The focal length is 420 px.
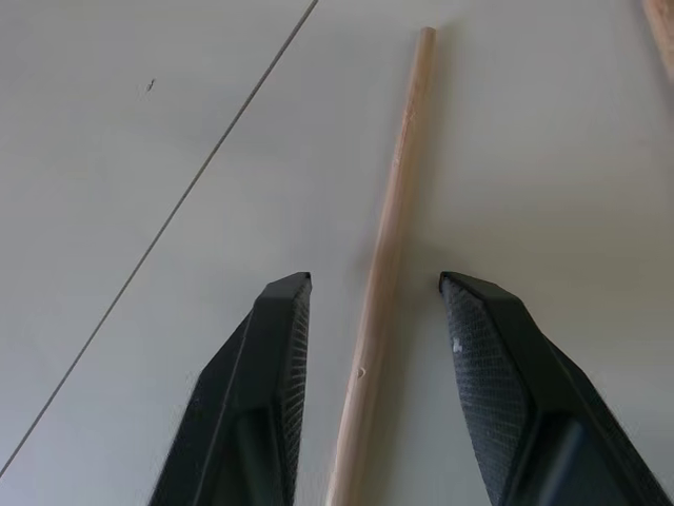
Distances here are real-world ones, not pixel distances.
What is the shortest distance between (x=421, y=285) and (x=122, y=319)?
0.090 metres

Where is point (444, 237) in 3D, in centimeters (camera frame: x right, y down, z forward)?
(2.7, -0.5, 10.3)

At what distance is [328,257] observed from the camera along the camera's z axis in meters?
0.109

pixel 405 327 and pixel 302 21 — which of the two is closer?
pixel 405 327

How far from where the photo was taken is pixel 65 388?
0.127 metres

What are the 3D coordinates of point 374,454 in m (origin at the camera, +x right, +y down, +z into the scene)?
(0.009, 0.046, 0.096)

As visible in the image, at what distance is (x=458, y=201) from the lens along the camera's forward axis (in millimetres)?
105

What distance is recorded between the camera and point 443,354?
0.317ft

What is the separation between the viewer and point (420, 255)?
10.3 centimetres

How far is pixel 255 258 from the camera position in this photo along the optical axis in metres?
0.116

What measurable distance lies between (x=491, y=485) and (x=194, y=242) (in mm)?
97

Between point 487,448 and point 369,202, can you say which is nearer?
point 487,448

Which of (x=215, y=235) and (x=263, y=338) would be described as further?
(x=215, y=235)

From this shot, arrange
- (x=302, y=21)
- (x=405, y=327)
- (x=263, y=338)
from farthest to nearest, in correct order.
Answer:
1. (x=302, y=21)
2. (x=405, y=327)
3. (x=263, y=338)

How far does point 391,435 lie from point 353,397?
12 millimetres

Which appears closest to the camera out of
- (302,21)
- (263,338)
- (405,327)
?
(263,338)

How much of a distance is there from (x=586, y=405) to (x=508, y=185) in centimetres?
5.8

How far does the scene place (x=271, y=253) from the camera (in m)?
0.115

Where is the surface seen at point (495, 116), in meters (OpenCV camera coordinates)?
(0.041, -0.036, 0.107)

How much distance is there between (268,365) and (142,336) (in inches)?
2.92

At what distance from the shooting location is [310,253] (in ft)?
0.365

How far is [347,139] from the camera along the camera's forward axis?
116mm
